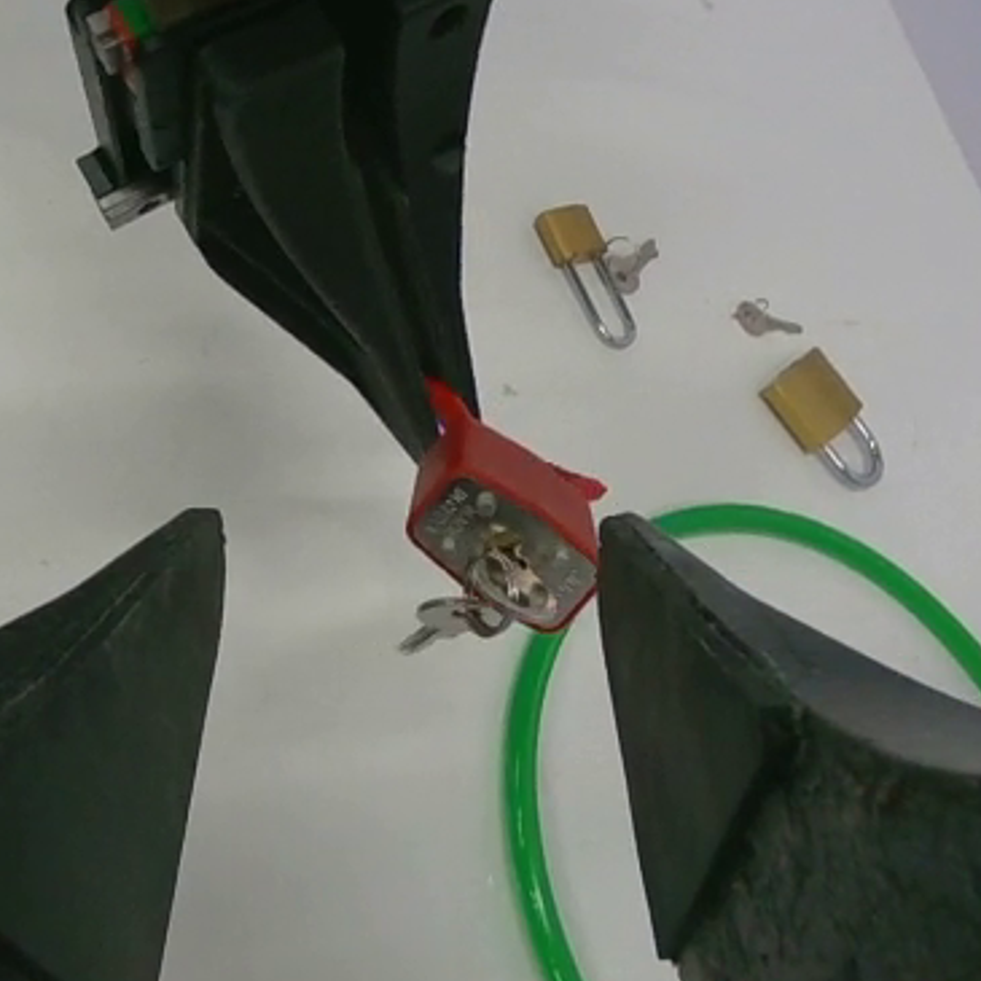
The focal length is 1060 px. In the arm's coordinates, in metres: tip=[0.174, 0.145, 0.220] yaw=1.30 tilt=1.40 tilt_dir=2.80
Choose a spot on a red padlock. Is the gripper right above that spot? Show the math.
Red padlock: at (490, 498)
Spot straight below the gripper: (120, 784)
Gap right in the picture ~ 0.019 m
Gap up in the picture ~ 0.016 m
Picture right, in the arm's axes = (cos(yaw), sin(yaw)) = (cos(1.30), sin(1.30)) = (0.267, 0.964)
Picture up, in the arm's axes = (-sin(yaw), cos(yaw)) = (-0.964, 0.267)
Move = gap right * picture right + gap up * picture up = 0.019 * (0.267, 0.964) + 0.016 * (-0.964, 0.267) = (-0.010, 0.023) m
Goal = tip + move = (0.174, 0.145) + (-0.010, 0.023) = (0.164, 0.168) m
Length of the move = sqrt((-0.010)**2 + 0.023**2) = 0.025 m
Lined up (within 0.02 m)? 0.025 >= 0.02, so no
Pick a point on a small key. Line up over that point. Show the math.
Small key: at (753, 315)
Spot straight below the gripper: (120, 784)
Gap right in the picture ~ 0.290 m
Gap up in the picture ~ 0.256 m
Picture right, in the arm's axes = (cos(yaw), sin(yaw)) = (cos(1.30), sin(1.30)) = (0.267, 0.964)
Picture up, in the arm's axes = (-sin(yaw), cos(yaw)) = (-0.964, 0.267)
Move = gap right * picture right + gap up * picture up = 0.290 * (0.267, 0.964) + 0.256 * (-0.964, 0.267) = (-0.169, 0.348) m
Goal = tip + move = (0.174, 0.145) + (-0.169, 0.348) = (0.005, 0.493) m
Length of the move = sqrt((-0.169)**2 + 0.348**2) = 0.387 m
Lined up already (within 0.02 m)? 0.387 >= 0.02, so no
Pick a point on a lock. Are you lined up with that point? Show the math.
Lock: at (813, 399)
Spot straight below the gripper: (120, 784)
Gap right in the picture ~ 0.308 m
Gap up in the picture ~ 0.205 m
Picture right, in the arm's axes = (cos(yaw), sin(yaw)) = (cos(1.30), sin(1.30)) = (0.267, 0.964)
Picture up, in the arm's axes = (-sin(yaw), cos(yaw)) = (-0.964, 0.267)
Move = gap right * picture right + gap up * picture up = 0.308 * (0.267, 0.964) + 0.205 * (-0.964, 0.267) = (-0.115, 0.352) m
Goal = tip + move = (0.174, 0.145) + (-0.115, 0.352) = (0.059, 0.497) m
Length of the move = sqrt((-0.115)**2 + 0.352**2) = 0.370 m
Lined up (within 0.02 m)? 0.370 >= 0.02, so no
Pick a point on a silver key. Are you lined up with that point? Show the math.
Silver key: at (627, 264)
Spot straight below the gripper: (120, 784)
Gap right in the picture ~ 0.208 m
Gap up in the picture ~ 0.259 m
Picture right, in the arm's axes = (cos(yaw), sin(yaw)) = (cos(1.30), sin(1.30)) = (0.267, 0.964)
Picture up, in the arm's axes = (-sin(yaw), cos(yaw)) = (-0.964, 0.267)
Move = gap right * picture right + gap up * picture up = 0.208 * (0.267, 0.964) + 0.259 * (-0.964, 0.267) = (-0.194, 0.270) m
Goal = tip + move = (0.174, 0.145) + (-0.194, 0.270) = (-0.020, 0.415) m
Length of the move = sqrt((-0.194)**2 + 0.270**2) = 0.332 m
Lined up (within 0.02 m)? 0.332 >= 0.02, so no
